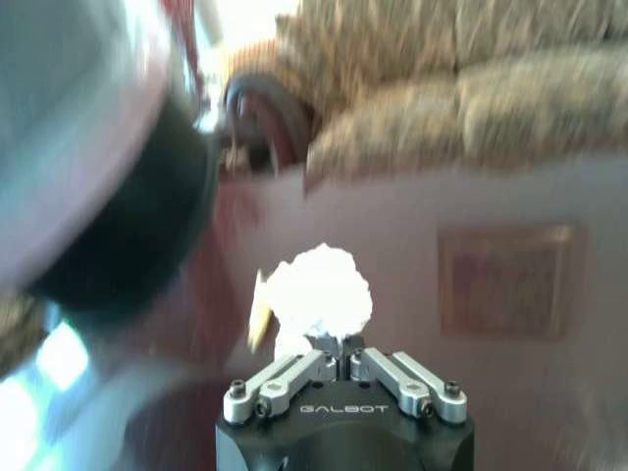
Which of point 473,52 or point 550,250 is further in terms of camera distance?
point 473,52

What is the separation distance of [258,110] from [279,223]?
2.307 ft

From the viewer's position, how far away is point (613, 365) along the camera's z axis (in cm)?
27.3

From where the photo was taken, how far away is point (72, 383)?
412 mm

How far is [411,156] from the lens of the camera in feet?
3.424

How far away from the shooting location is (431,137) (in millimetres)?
1026

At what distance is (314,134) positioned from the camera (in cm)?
124.8

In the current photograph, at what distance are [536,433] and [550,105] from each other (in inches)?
35.83

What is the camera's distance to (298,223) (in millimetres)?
602

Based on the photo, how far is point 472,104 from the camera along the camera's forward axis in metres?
1.037

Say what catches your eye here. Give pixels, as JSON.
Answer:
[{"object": "bin", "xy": [108, 156]}]

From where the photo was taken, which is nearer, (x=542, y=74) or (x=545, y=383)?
(x=545, y=383)

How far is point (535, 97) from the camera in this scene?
93.7cm

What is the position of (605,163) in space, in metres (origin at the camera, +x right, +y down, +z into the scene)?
(0.472, -0.093, 0.520)

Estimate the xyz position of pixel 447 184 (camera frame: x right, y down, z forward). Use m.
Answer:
(0.240, -0.075, 0.585)

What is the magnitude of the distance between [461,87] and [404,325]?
110.3 centimetres

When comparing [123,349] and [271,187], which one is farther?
[271,187]

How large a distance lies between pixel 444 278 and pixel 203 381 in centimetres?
30.6
